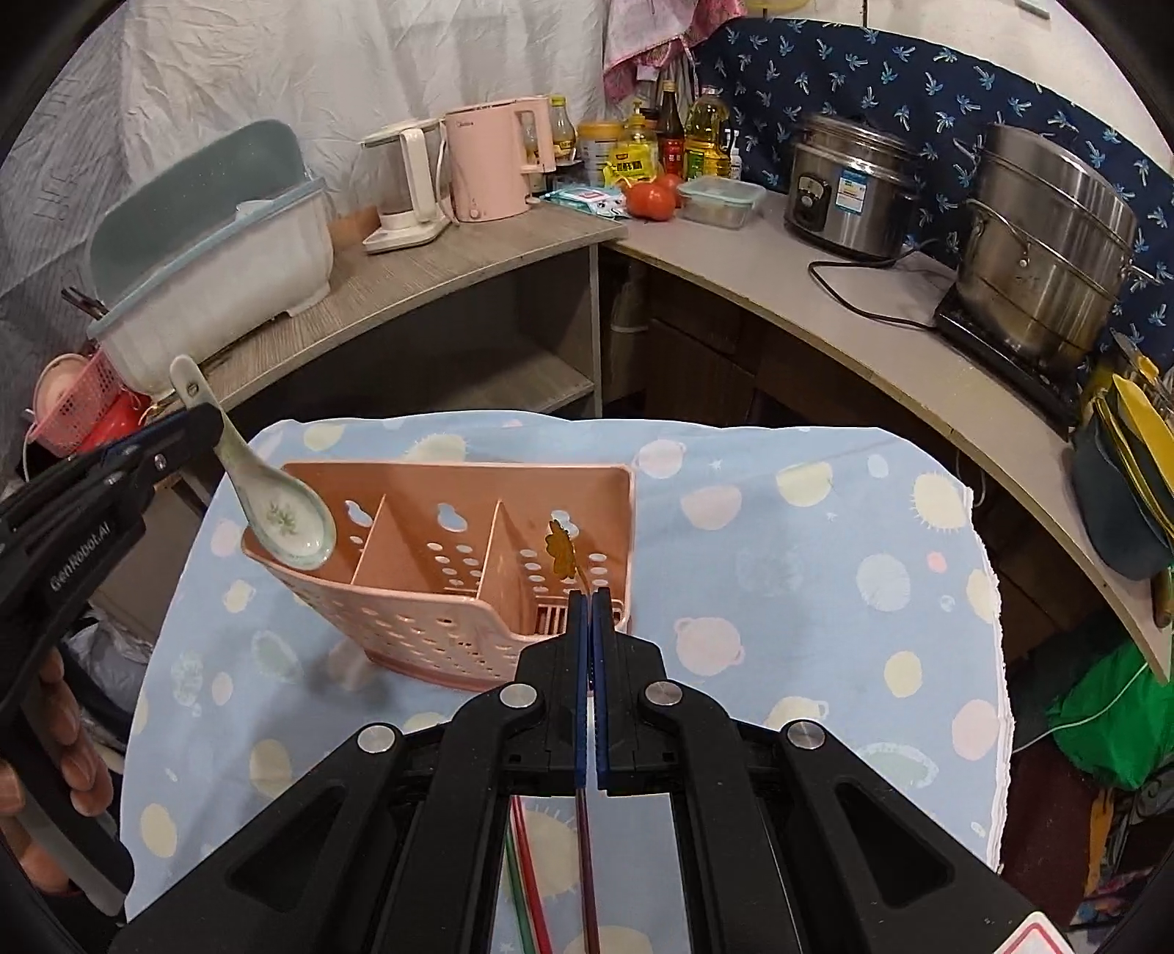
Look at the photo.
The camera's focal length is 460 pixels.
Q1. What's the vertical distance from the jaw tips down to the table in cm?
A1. The fingertips are 16.3 cm off the table.

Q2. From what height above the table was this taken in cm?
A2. The lens's height over the table is 28.9 cm.

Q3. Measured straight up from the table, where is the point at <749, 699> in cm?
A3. The point at <749, 699> is 0.0 cm above the table.

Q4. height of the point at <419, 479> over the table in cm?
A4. Relative to the table, the height of the point at <419, 479> is 12.7 cm.

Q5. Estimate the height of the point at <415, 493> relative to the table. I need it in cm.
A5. The point at <415, 493> is 11.7 cm above the table.

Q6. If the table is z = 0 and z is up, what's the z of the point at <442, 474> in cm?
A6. The point at <442, 474> is 13.1 cm above the table.

